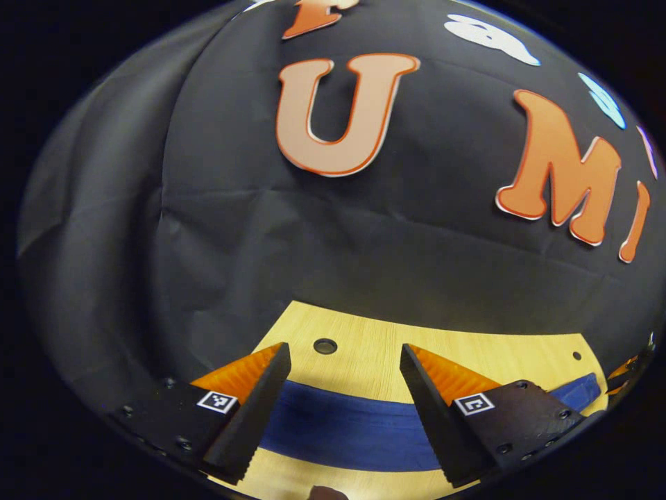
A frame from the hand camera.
(1) Not the pixel distance, the real one: how far is the table seen at (376, 347) from the blue jeans seen at (347, 423)? No need to be exact.
Solution: around 10 inches
(2) How far into the scene is the blue jeans seen at (347, 423), counting from the camera? No need to be exact.
Solution: around 11 inches
(3) camera distance: point (447, 285) less than point (185, 235)?
Solution: yes
(4) which of point (467, 122) and the table seen at (376, 347) does the camera see from farther away
Solution: the table seen at (376, 347)
(5) Point (467, 122) from point (441, 201), distance? No need to be exact.
Solution: around 7 inches
